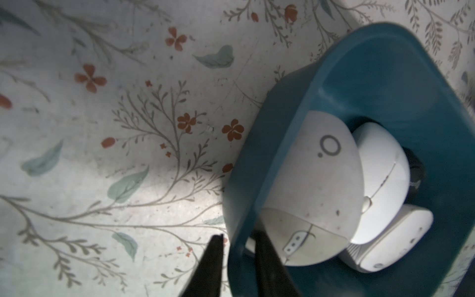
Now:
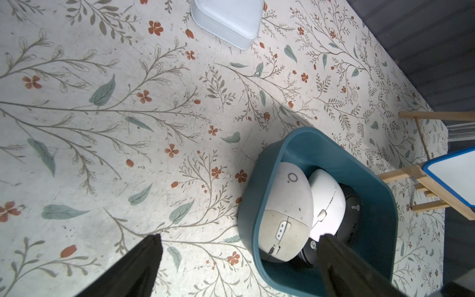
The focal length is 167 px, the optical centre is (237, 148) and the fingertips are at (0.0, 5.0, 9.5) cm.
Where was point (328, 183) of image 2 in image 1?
[384, 149]
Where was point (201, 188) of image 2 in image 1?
[160, 149]
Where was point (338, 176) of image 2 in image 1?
[401, 136]
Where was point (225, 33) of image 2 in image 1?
out of view
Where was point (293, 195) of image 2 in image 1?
[327, 185]
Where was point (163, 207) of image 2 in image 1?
[93, 178]
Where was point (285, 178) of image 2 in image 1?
[314, 148]
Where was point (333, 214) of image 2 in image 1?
[384, 203]
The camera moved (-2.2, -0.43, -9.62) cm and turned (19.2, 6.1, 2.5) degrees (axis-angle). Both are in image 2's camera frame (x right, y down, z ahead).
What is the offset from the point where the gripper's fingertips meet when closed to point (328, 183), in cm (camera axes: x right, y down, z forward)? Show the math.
In image 1: (384, 149)
Lens distortion: small
With the camera's turn undone = (384, 149) rotated by (-19.2, -6.1, -2.5) degrees = (363, 199)
Parallax in x = 363 − 328 = 35 px
Pixels from centre = 363 − 237 = 126 px
Depth = (focal length × move right − pixels from centre × move ahead) / parallax = (167 × (-2.2) − 126 × (-9.62)) / 35 = (-367.4 − (-1212.12)) / 35 = 844.72 / 35 = 24.1 cm
Right of the camera ≈ 13.2 cm
Down from the camera ≈ 4.7 cm
Offset = (right, down, depth) − fingertips = (13.2, 4.7, 24.1) − (0.0, 5.0, 9.5) = (13.2, -0.3, 14.6) cm
Would closing now pinch that exact spot? no
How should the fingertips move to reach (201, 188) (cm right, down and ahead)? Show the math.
In image 1: (160, 149)
Lens distortion: small
With the camera's turn undone = (160, 149) rotated by (-19.2, -6.1, -2.5) degrees = (132, 214)
Parallax in x = 132 − 201 = -69 px
Pixels from centre = 132 − 237 = -105 px
Depth = (focal length × move right − pixels from centre × move ahead) / parallax = (167 × (-2.2) − (-105) × (-9.62)) / (-69) = (-367.4 − 1010.1) / (-69) = -1377.5 / (-69) = 20.0 cm
Right of the camera ≈ -4.3 cm
Down from the camera ≈ 4.5 cm
Offset = (right, down, depth) − fingertips = (-4.3, 4.5, 20.0) − (0.0, 5.0, 9.5) = (-4.3, -0.5, 10.5) cm
Would closing now pinch that exact spot? no
